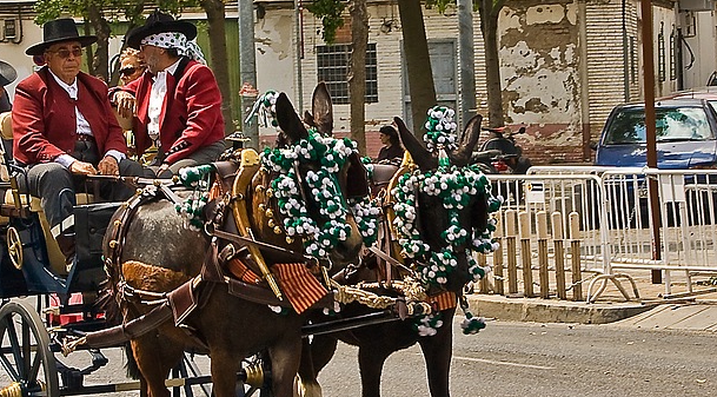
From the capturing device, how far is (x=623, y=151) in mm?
26000

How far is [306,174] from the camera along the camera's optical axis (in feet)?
23.6

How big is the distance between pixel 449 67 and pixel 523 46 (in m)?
2.14

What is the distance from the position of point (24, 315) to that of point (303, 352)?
1456 millimetres

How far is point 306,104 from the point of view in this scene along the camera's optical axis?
45097 millimetres

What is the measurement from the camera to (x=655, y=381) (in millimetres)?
11780

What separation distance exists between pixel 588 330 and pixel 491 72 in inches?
766

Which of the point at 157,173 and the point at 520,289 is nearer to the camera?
the point at 157,173

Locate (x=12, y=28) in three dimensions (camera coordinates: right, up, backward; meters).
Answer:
(-8.70, 4.26, -43.46)

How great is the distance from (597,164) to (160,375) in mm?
17913

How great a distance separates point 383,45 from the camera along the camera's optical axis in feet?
141

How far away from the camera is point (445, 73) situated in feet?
142

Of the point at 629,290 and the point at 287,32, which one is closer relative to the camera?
the point at 629,290

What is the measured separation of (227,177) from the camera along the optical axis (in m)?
7.70

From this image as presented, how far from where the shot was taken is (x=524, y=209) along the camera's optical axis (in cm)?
1690

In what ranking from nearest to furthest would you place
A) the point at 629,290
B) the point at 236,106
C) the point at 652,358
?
the point at 652,358, the point at 629,290, the point at 236,106

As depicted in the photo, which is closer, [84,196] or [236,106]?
[84,196]

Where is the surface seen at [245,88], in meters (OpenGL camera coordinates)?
(-1.52, 1.48, -23.25)

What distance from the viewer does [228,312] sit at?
24.8 feet

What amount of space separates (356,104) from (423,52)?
4.62 metres

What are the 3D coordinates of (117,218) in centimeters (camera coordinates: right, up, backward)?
(-118, -10, -843)

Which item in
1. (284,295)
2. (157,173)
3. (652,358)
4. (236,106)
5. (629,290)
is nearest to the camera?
(284,295)

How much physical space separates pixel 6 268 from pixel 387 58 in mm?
34006
